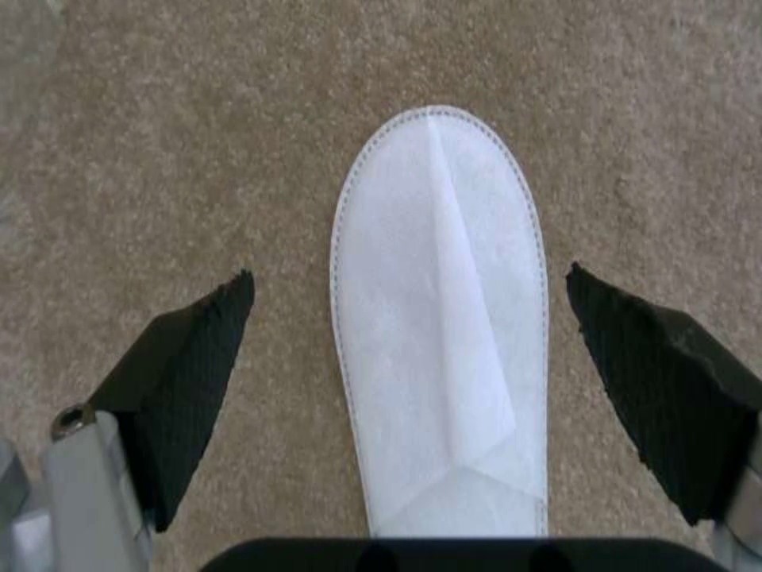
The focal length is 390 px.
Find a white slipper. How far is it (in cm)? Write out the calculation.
Position in the image: (440, 291)
Endpoints: (332, 321), (548, 321)
Apparent size = 548 - 332 = 216 px
Real size ≈ 11.7 cm
Depth = focal length × real size / apparent size = 390 × 11.7 / 216 = 21.1 cm
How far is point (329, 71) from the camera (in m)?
0.215
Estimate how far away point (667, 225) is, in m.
0.209
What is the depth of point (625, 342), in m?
0.095
